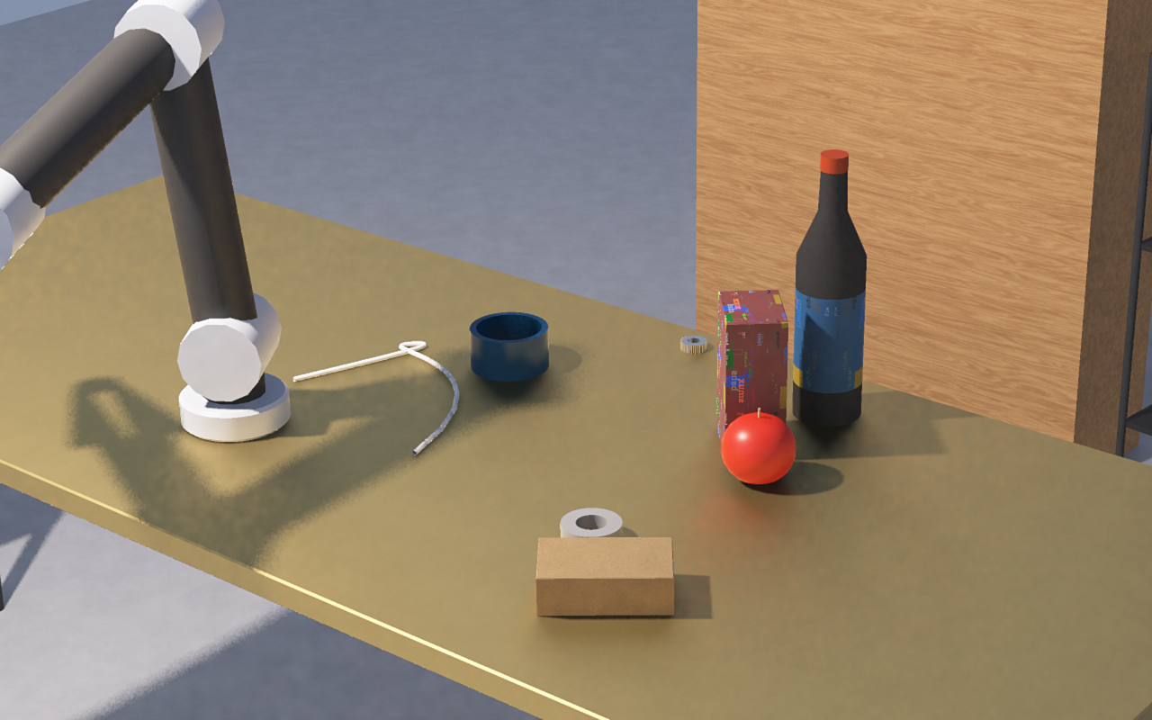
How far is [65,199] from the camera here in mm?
5972

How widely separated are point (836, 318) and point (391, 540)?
0.54m

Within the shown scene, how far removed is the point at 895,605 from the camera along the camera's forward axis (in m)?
2.25

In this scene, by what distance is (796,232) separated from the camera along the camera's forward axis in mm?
4621

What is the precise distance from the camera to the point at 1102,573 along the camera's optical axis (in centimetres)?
230.4

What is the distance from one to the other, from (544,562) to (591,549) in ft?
0.17

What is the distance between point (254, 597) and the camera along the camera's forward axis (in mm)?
4123

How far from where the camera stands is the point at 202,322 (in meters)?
2.56

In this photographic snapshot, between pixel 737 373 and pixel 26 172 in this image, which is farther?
pixel 737 373

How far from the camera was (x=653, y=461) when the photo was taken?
8.335 feet

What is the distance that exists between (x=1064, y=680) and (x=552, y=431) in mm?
699

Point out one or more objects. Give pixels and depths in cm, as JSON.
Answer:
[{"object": "gear", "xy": [693, 344], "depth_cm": 279.7}, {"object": "box", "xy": [751, 355], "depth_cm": 248.5}]

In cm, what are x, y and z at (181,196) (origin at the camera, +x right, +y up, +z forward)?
(-41.5, 17.2, 251.1)

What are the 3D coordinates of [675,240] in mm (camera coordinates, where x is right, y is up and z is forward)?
(235, 282, 5649)

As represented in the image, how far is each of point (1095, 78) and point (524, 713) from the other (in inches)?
57.49

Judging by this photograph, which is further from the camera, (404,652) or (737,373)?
(737,373)

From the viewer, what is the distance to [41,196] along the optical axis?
2.29 metres

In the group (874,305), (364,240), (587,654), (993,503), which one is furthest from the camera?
(874,305)
